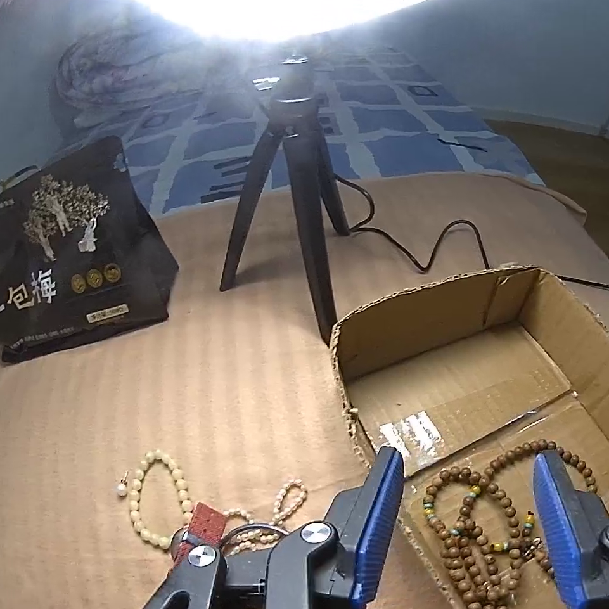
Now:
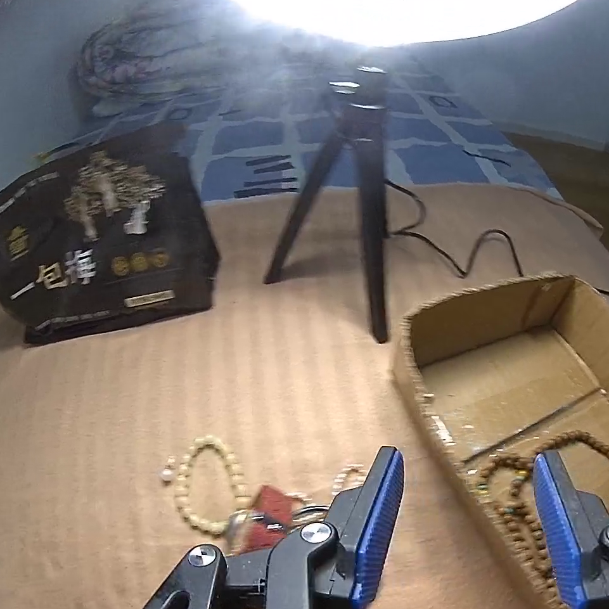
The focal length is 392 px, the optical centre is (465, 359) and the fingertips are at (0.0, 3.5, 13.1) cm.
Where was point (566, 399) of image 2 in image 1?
[531, 404]
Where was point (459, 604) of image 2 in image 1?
out of view
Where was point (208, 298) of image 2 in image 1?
[163, 309]
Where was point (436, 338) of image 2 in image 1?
[382, 342]
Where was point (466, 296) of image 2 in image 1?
[407, 295]
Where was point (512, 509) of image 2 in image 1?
[460, 531]
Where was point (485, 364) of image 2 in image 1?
[439, 368]
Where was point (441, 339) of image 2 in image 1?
[387, 342]
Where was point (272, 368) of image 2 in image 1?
[220, 379]
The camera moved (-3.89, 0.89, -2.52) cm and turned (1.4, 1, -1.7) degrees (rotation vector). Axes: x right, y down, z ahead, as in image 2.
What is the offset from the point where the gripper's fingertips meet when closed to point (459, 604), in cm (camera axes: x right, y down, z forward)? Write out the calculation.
Same point in image 1: out of view, so can't triangulate
Depth by eye ≈ 20.0 cm
Right of the camera ≈ -0.4 cm
Down from the camera ≈ 14.6 cm
Offset = (right, down, depth) − fingertips = (-0.4, 14.6, 20.0) − (0.0, 3.5, 13.1) = (-0.4, 11.1, 6.9) cm
Between the fingers? no
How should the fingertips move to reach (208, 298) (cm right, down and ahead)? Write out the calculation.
Same point in image 1: (163, 309)
Lens distortion: too large to triangulate
Depth by eye ≈ 26.9 cm
Right of the camera ≈ -21.2 cm
Down from the camera ≈ -5.0 cm
Offset = (right, down, depth) − fingertips = (-21.2, -5.0, 26.9) − (0.0, 3.5, 13.1) = (-21.2, -8.5, 13.8) cm
Between the fingers? no
